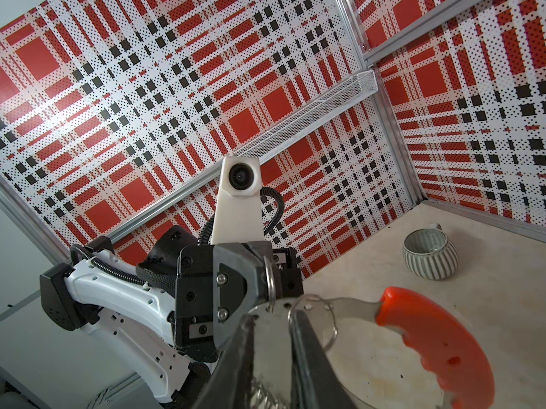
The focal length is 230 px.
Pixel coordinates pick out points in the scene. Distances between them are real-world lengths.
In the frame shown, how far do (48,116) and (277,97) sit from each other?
1.974 ft

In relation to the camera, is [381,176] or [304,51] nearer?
[304,51]

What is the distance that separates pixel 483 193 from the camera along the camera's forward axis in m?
0.599

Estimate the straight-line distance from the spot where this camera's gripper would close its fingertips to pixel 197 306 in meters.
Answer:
0.099

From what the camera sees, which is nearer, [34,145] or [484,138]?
[484,138]

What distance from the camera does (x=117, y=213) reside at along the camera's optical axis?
26.01 inches

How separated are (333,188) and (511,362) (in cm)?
52.1

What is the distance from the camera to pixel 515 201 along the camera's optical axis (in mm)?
537

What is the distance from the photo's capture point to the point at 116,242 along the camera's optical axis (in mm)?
678

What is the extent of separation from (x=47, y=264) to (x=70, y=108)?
1.428 ft

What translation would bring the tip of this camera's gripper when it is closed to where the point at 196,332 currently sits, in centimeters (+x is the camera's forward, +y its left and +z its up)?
(7.7, 5.7, -4.1)

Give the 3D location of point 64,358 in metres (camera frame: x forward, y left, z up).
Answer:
(0.750, 0.686, -0.473)

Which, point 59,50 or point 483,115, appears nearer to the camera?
point 483,115

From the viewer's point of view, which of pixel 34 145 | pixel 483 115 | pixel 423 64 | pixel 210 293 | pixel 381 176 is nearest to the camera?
pixel 210 293

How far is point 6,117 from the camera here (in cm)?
56.1

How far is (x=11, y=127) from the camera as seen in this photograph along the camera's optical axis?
22.34 inches

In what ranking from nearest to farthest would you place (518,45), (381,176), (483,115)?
(518,45)
(483,115)
(381,176)

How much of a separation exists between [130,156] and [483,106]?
85.4 cm

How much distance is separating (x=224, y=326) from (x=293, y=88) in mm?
657

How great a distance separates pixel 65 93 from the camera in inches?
22.51

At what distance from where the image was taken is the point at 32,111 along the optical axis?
0.568 m

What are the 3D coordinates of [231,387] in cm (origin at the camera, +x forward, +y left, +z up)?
(6.5, 1.2, -4.8)

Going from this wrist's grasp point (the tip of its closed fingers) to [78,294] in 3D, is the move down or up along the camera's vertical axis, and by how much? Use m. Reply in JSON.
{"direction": "down", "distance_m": 0.073}

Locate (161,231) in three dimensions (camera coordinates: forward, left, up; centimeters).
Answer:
(69.3, 34.0, -7.8)

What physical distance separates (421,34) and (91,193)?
892 mm

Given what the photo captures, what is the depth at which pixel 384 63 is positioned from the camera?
25.14 inches

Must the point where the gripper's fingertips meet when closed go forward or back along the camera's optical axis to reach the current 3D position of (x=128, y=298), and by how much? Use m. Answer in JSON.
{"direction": "forward", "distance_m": 0.213}
